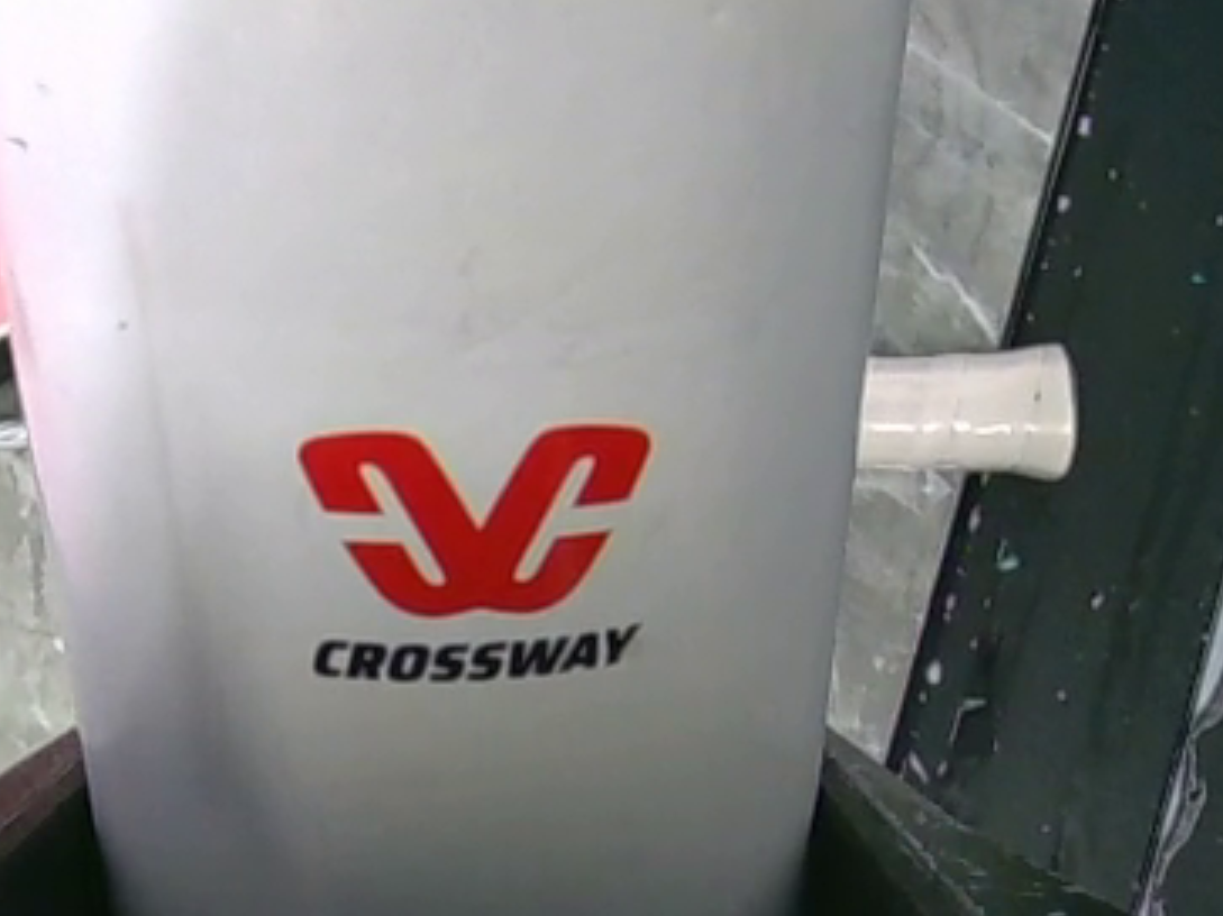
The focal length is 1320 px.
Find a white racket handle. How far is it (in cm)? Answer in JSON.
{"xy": [955, 412], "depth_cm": 30.0}
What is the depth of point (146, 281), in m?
0.075
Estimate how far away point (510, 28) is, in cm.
6.6
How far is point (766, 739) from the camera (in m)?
0.097
